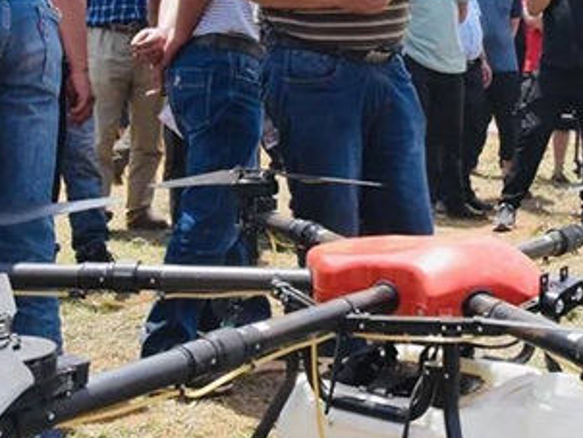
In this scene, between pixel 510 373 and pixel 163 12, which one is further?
pixel 163 12

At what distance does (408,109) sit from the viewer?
9.94 feet

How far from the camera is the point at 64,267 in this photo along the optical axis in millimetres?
2168

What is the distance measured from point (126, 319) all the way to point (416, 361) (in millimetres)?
2628

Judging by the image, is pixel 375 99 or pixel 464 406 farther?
pixel 375 99

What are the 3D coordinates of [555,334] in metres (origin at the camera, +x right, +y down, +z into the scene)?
(0.42, 0.19, 1.58)

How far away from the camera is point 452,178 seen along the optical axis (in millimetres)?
7644

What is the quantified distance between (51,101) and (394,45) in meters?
1.02

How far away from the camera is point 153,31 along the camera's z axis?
3773 millimetres

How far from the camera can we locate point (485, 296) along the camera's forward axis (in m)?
1.80

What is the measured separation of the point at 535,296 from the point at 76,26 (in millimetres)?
2041

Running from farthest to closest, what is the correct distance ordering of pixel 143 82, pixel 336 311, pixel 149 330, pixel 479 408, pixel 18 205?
pixel 143 82, pixel 149 330, pixel 18 205, pixel 479 408, pixel 336 311

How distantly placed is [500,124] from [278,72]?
21.3 ft

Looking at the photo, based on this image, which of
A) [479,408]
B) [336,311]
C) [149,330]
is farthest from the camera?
[149,330]

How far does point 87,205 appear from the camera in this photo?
7.49ft

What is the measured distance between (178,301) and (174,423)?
0.42m

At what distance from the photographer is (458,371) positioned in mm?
1905

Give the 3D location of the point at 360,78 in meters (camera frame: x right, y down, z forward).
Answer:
(0.20, -0.42, 2.91)

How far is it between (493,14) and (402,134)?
5990 millimetres

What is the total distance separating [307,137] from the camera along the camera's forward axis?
114 inches

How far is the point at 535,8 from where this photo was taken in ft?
24.6

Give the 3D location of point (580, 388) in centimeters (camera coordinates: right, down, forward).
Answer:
(61, 36, 207)
